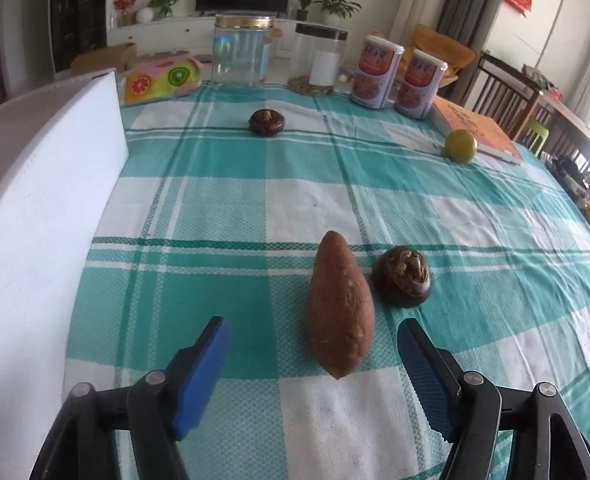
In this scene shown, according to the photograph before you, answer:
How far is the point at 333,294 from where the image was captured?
147 mm

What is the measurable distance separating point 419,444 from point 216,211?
224 mm

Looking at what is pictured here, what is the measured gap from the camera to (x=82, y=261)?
0.17 metres

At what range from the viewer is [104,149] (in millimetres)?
192

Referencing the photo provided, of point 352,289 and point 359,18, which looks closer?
point 352,289

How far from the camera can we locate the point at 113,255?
17.9 cm

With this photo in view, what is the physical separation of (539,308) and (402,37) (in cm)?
267.4

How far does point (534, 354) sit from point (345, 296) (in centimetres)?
20.6

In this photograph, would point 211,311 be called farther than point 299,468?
Yes

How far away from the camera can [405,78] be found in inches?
15.44

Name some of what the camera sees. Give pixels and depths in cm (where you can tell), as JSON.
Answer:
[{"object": "dark brown fruit", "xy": [401, 278], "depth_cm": 17.3}, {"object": "sweet potato", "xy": [341, 304], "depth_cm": 14.2}, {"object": "green citrus", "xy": [461, 144], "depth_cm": 33.0}, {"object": "teal-and-white checked tablecloth", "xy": [243, 201], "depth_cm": 23.2}, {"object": "white board", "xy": [40, 219]}]

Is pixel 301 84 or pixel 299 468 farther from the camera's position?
pixel 301 84

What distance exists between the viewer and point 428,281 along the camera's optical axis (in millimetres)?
179

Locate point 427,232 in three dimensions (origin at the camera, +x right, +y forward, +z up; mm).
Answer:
(124, 241, 8)

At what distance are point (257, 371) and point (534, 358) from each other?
24.1cm

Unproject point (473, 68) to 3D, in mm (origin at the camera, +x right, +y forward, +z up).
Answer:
(1423, 1614, 1428)

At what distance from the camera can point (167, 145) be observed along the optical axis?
0.895ft

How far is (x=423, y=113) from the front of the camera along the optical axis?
0.42m
